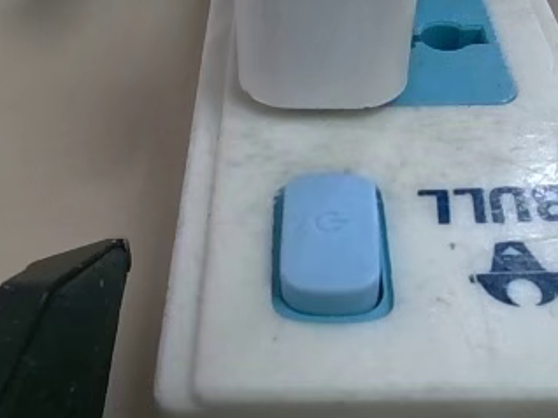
| the blue switch at pixel (334, 250) camera depth (millimetres) | 76 |
| depth of the surface at (207, 287) (millimetres) | 78 |
| camera range to the surface at (341, 283) (millimetres) | 73 |
| the surface at (288, 169) depth estimate (millimetres) | 90 |
